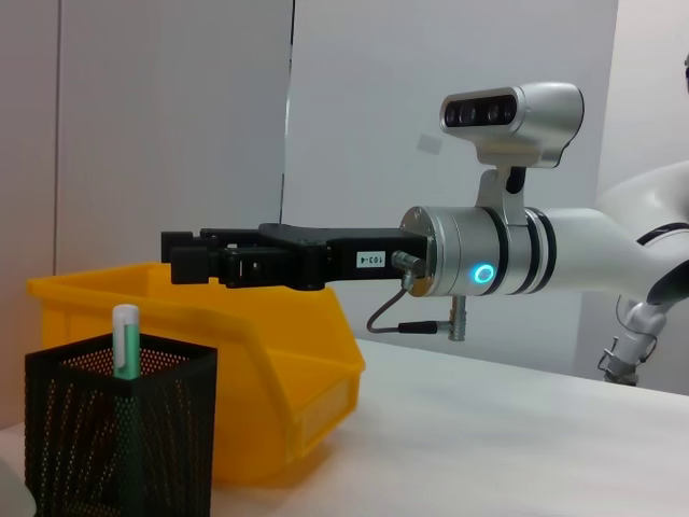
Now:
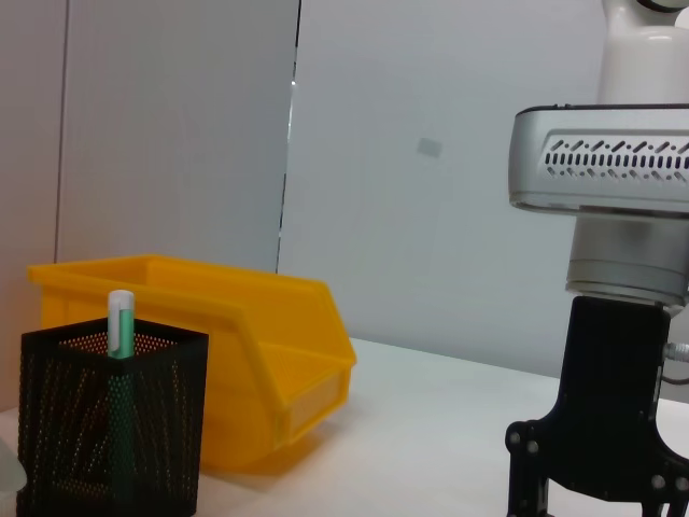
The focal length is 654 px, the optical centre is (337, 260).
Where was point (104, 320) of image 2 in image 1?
[109, 336]
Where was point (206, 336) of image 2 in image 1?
[214, 350]
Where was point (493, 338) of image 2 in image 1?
[499, 336]
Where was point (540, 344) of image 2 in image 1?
[547, 340]
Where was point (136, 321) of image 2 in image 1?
[141, 336]
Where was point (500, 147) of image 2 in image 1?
hidden
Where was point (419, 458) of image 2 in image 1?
[432, 464]
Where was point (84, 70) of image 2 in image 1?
[78, 77]
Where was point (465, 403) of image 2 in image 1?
[475, 404]
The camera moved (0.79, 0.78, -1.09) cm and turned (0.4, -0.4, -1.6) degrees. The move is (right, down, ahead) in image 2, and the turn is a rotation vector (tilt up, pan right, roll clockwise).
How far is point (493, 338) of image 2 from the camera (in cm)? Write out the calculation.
In image 1: (499, 336)
Lens distortion: small
With the camera's turn undone = (499, 336) rotated by (-0.4, 0.4, 1.6) degrees = (502, 345)
Disparity in x = 502 - 493 = 9 px, too small to triangulate
Estimated depth ≈ 85.2 cm
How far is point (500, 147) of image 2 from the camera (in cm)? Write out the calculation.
In image 1: hidden, so can't triangulate
Estimated depth ≈ 82.6 cm
